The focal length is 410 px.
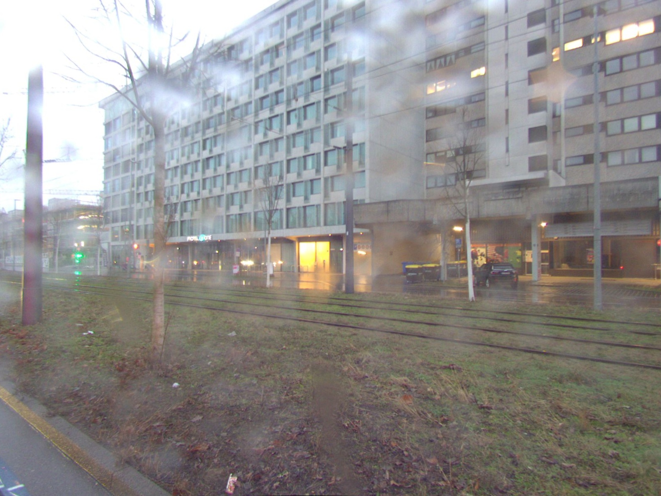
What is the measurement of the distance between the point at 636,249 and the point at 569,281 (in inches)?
263

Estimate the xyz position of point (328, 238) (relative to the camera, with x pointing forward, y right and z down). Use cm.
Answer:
(4693, -28, -103)

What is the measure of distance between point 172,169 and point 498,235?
49135 mm

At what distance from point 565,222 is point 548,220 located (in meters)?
4.17

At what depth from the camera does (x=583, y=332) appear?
8176 mm

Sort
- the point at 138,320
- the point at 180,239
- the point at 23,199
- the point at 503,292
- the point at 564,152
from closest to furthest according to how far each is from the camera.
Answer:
the point at 23,199
the point at 138,320
the point at 503,292
the point at 564,152
the point at 180,239

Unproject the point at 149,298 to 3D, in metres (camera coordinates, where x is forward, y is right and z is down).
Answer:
(14.08, -6.34, 1.72)

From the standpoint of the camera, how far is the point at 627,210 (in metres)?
32.3

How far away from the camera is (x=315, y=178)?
4541cm

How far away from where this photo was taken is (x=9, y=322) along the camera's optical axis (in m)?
8.57

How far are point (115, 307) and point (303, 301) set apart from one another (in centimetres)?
582

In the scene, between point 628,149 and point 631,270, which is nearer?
point 631,270

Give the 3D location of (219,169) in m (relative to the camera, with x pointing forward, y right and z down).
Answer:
(56.70, -15.45, -10.61)

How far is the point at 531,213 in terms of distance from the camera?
1212 inches

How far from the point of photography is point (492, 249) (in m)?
39.4

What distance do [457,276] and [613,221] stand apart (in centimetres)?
1263

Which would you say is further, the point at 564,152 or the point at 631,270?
the point at 564,152

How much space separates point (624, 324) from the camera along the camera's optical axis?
906 cm

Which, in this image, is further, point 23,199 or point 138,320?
point 138,320

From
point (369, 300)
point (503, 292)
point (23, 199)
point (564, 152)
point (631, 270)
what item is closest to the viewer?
point (23, 199)

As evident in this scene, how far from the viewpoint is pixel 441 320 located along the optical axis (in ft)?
30.4

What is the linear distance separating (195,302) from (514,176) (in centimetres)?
3744

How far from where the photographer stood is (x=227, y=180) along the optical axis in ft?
183
